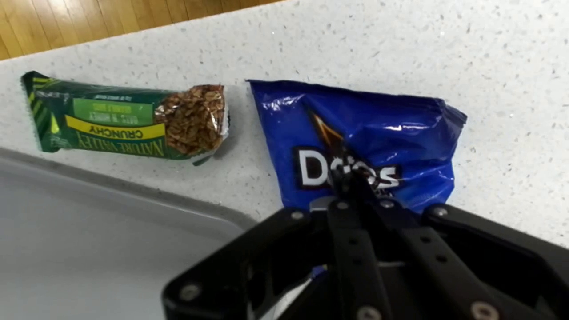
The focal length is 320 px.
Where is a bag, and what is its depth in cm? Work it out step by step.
Position in the image: (147, 122)
Opposite edges: (31, 111), (228, 126)
Size in the image = sqrt((228 - 31)**2 + (126 - 111)**2) = 198 px
Real size ~ 13.3 cm
Distance = focal length * real size / size in the image = 320 * 13.3 / 198 = 21.5 cm
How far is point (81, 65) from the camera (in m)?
0.21
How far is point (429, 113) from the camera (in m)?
0.15
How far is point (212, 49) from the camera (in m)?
0.20
